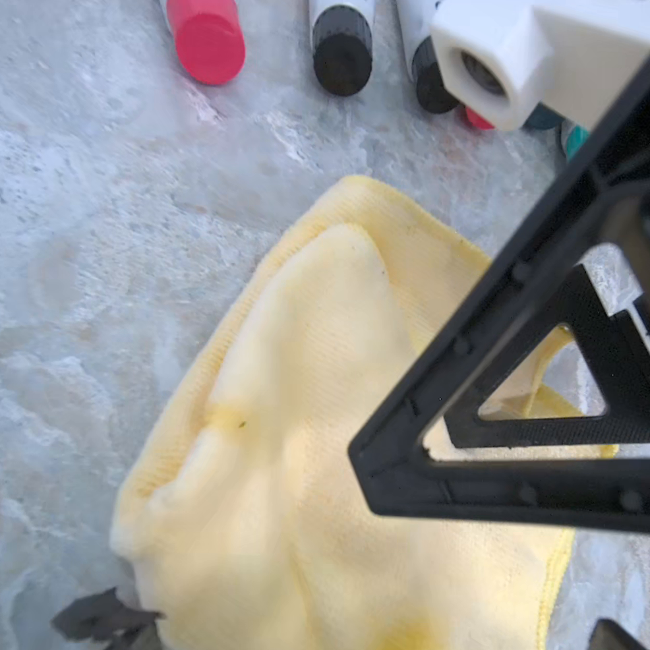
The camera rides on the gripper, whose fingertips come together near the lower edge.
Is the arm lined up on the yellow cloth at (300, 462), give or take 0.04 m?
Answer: yep
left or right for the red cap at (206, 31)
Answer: left
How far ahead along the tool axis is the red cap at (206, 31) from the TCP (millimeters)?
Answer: 143 mm
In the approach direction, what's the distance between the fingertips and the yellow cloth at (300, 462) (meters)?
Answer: 0.054 m
